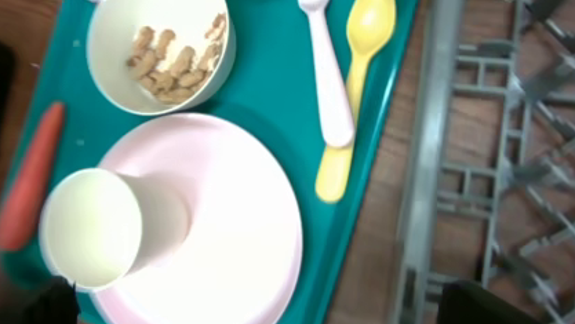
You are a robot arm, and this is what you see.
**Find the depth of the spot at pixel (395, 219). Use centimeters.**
About 32.1 cm.

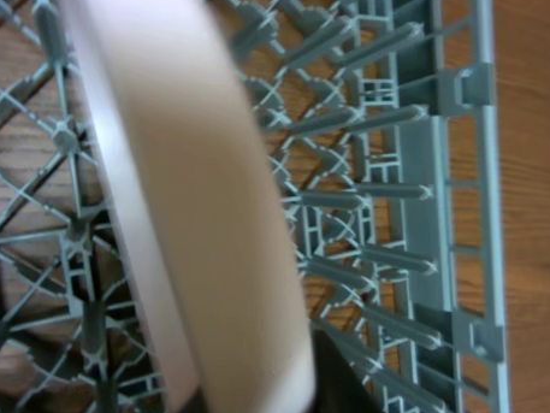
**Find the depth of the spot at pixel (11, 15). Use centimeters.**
About 21.5 cm.

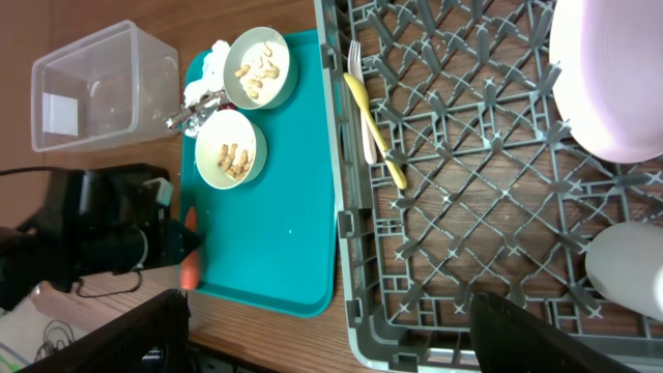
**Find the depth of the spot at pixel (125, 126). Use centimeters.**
About 68.3 cm.

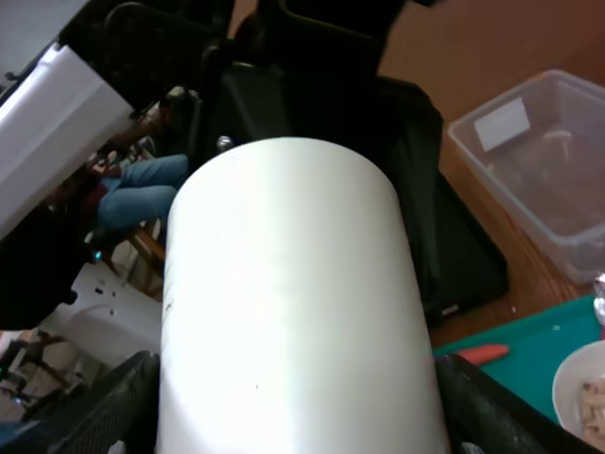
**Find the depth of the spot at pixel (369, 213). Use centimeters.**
About 9.1 cm.

